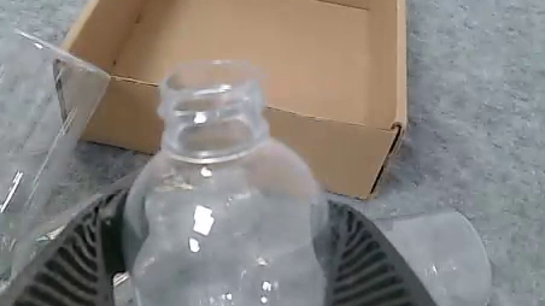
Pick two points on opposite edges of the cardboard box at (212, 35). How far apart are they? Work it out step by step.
True size ≈ 15.4 cm
Opposite edges: (84, 8), (405, 76)
Size in the image = sqrt((405 - 84)^2 + (76 - 8)^2) = 328 px
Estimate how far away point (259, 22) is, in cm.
34.7
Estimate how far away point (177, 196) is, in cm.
11.2
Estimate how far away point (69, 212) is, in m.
0.245
